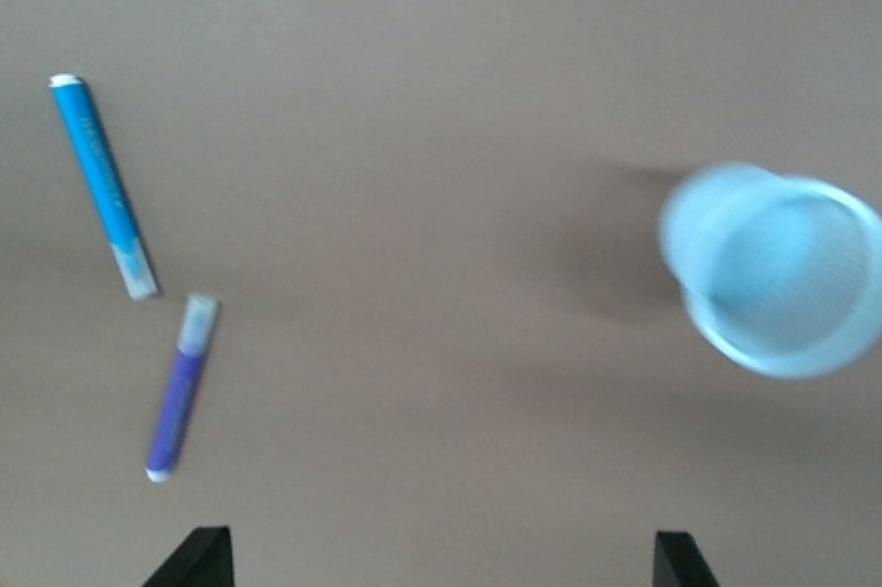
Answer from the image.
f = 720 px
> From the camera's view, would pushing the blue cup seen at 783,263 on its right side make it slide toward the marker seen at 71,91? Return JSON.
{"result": "yes"}
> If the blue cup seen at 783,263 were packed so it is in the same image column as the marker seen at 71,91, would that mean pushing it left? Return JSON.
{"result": "yes"}
